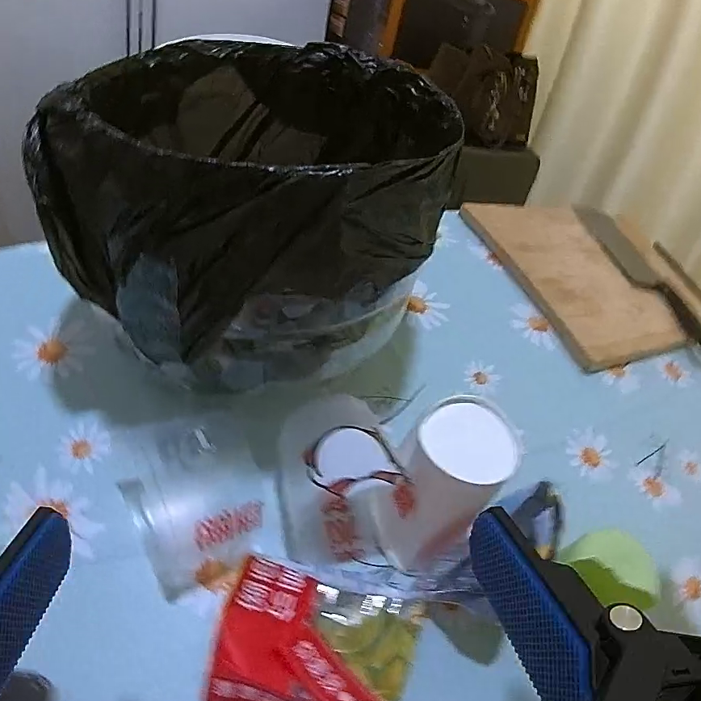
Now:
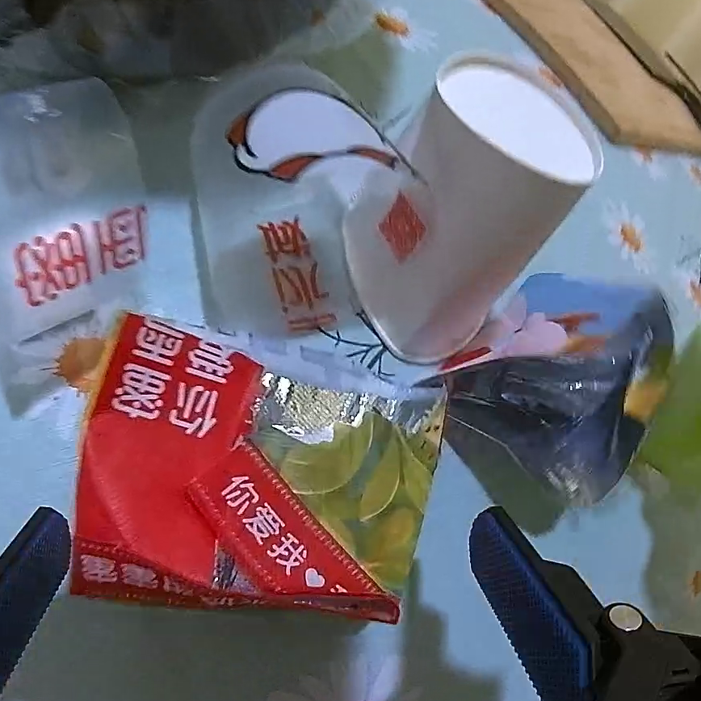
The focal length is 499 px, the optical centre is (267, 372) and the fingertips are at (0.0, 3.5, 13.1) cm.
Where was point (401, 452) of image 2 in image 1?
[398, 629]
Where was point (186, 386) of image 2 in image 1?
[278, 593]
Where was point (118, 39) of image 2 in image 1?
[233, 370]
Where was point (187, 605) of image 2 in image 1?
out of view
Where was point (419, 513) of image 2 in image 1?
[408, 662]
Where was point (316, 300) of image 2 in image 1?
[352, 540]
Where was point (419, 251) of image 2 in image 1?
[412, 516]
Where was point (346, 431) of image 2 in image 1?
[368, 618]
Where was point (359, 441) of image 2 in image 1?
[375, 623]
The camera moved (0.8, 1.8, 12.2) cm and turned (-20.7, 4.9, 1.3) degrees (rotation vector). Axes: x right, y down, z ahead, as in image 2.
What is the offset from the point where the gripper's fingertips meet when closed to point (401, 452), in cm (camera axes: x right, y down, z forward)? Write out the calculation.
Match in image 1: (398, 629)
Lens distortion: too large to triangulate
Depth by eye ≈ 13.9 cm
Right of the camera ≈ 3.9 cm
Down from the camera ≈ 2.3 cm
From the fingertips = (right, down, depth) − fingertips = (3.9, 2.3, 13.9) − (0.0, 3.5, 13.1) = (3.9, -1.2, 0.8) cm
Between the fingers? maybe
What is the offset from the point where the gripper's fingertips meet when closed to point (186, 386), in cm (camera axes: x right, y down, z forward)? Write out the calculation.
Match in image 1: (278, 593)
Lens distortion: large, but it mostly cancels out here
Corrected for the turn = (278, 593) rotated by (20.7, -4.9, -1.3) degrees = (238, 400)
Parallax in x = 238 − 186 = 52 px
Pixels from centre = 238 − 267 = -29 px
Depth = (focal length × move right − pixels from centre × move ahead) / parallax = (499 × 0.8 − (-29) × 12.2) / 52 = (399.2 − (-353.8)) / 52 = 753 / 52 = 14.5 cm
Right of the camera = (x − centre x) × depth / focal length = (186 − 267) × 14.5 / 499 = -2.4 cm
Down from the camera = (y − centre y) × depth / focal length = (386 − 372) × 14.5 / 499 = 0.4 cm
From the fingertips = (right, down, depth) − fingertips = (-2.4, 0.4, 14.5) − (0.0, 3.5, 13.1) = (-2.4, -3.1, 1.4) cm
Between the fingers? no
